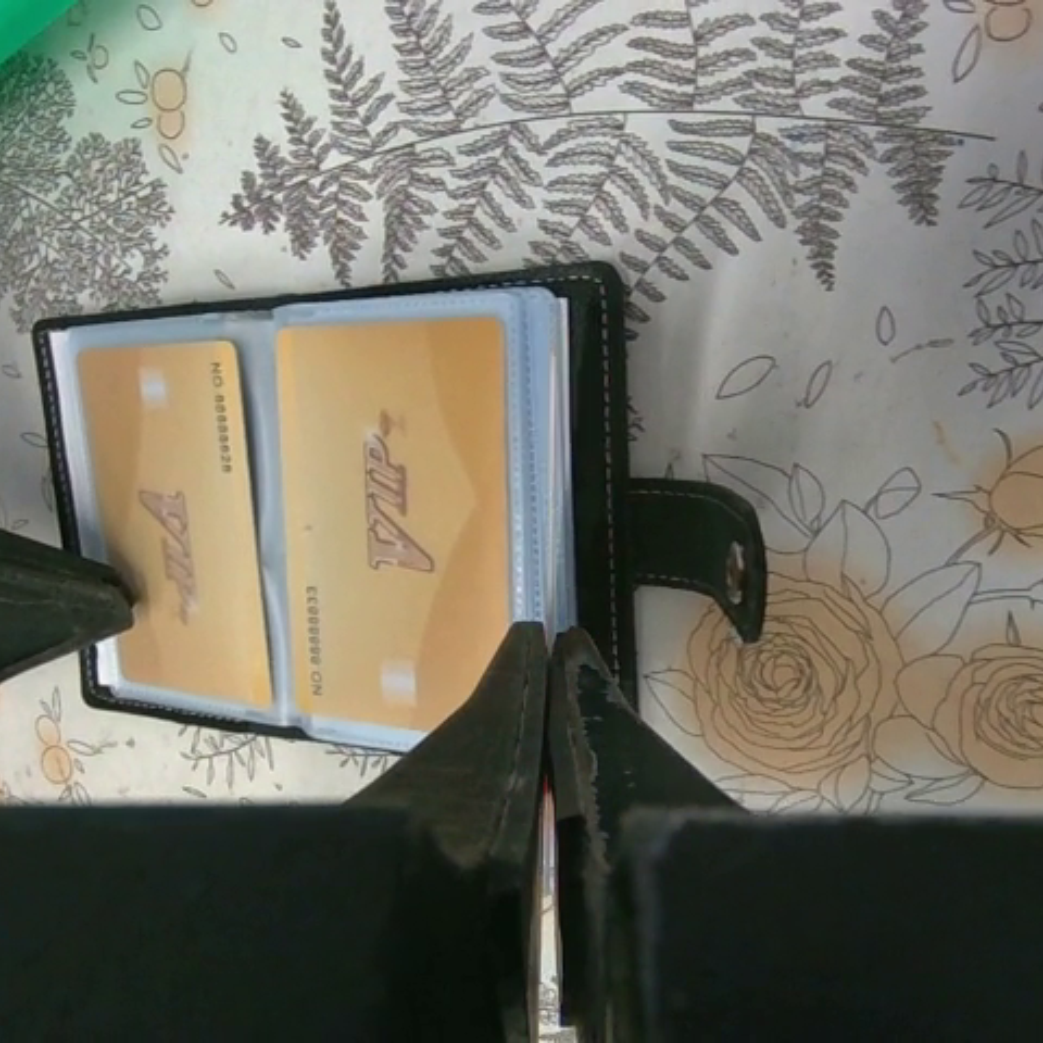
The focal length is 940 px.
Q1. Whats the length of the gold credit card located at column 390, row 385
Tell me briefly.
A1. around 8.5 centimetres

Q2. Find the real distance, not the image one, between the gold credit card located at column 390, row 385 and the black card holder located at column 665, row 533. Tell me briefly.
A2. Around 6.3 centimetres.

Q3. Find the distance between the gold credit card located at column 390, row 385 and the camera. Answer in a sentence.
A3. It's roughly 19.1 centimetres from the lens.

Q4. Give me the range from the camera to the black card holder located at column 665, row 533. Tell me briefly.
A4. 18.5 centimetres.

